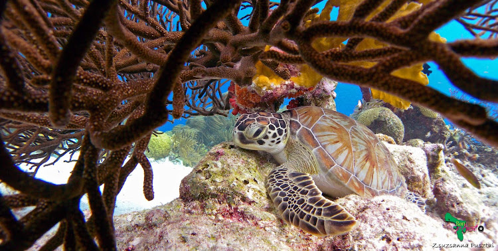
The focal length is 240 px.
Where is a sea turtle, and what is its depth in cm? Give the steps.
Position in the image: (321, 165)
Endpoints: (236, 125), (423, 207)
Span in pixels = √((423 − 236)² + (207 − 125)²) = 204 px
True span ≈ 60.0 cm
Distance = focal length × true span / span in pixels = 240 × 60.0 / 204 = 70.6 cm
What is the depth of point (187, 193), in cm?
56.1
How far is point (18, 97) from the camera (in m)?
0.281
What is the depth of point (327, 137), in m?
0.719
